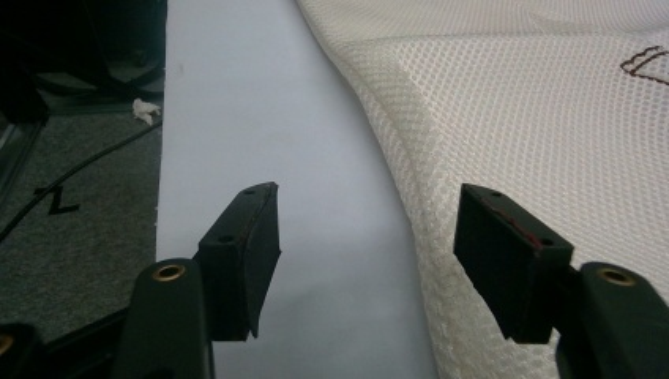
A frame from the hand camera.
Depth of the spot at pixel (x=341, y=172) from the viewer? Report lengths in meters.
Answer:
Roughly 0.16 meters from the viewpoint.
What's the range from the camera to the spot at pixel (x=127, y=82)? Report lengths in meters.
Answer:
Its depth is about 1.21 meters.
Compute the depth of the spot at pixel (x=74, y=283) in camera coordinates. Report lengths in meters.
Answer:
I'd say 0.83 meters.
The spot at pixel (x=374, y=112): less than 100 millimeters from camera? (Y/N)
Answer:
N
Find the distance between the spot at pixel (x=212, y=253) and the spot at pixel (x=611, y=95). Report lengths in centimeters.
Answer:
Just about 25 centimeters.
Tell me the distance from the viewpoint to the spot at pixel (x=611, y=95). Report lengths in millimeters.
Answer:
207 millimeters from the camera.
